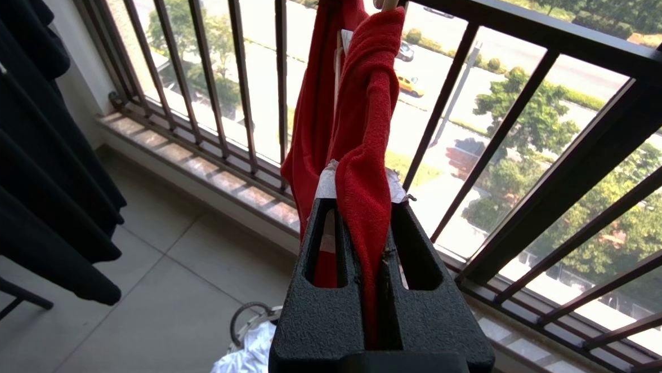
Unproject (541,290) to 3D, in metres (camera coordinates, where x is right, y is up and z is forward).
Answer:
(0.579, -0.287, 1.007)

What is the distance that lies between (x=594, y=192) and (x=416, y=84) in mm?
410

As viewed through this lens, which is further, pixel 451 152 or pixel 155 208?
pixel 155 208

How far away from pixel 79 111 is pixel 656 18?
1.731m

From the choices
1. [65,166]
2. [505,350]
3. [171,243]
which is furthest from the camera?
[171,243]

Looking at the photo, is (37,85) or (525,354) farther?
(525,354)

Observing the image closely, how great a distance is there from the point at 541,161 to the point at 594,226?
0.177 metres

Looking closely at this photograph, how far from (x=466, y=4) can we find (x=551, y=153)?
0.349 m

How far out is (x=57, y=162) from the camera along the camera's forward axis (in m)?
0.730

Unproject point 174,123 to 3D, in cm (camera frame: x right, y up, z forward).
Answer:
(-59.7, 23.9, 137.1)

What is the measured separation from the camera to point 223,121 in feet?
4.023

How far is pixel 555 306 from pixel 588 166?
1.723 ft

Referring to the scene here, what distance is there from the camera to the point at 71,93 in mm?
1368

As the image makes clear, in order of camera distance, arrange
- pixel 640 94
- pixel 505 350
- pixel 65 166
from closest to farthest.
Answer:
pixel 640 94 → pixel 65 166 → pixel 505 350

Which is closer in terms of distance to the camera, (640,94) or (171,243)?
(640,94)

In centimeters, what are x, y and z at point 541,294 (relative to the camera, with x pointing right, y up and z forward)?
(58.7, -30.1, 101.7)

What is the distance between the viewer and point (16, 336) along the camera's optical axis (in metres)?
1.229

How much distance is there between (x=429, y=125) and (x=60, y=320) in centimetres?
140.4

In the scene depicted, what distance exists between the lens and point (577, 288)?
938 mm

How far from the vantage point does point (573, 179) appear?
69.9 centimetres

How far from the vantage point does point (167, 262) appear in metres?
1.401

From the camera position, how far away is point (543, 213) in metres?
0.793

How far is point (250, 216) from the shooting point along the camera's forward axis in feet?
4.316
